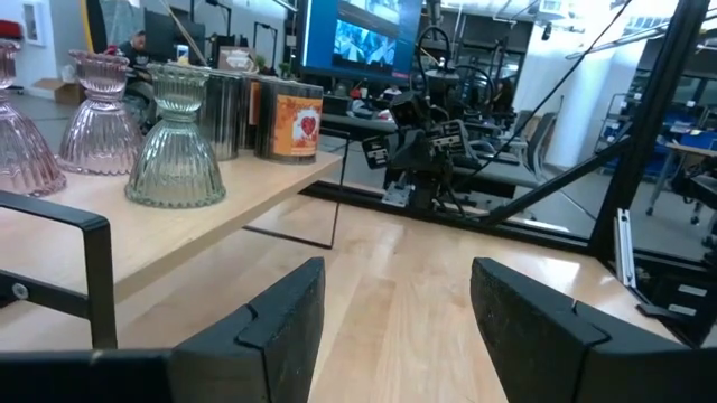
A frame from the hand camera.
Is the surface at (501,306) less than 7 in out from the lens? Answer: Yes
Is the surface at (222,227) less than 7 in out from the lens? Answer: No
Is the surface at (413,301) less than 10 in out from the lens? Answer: No
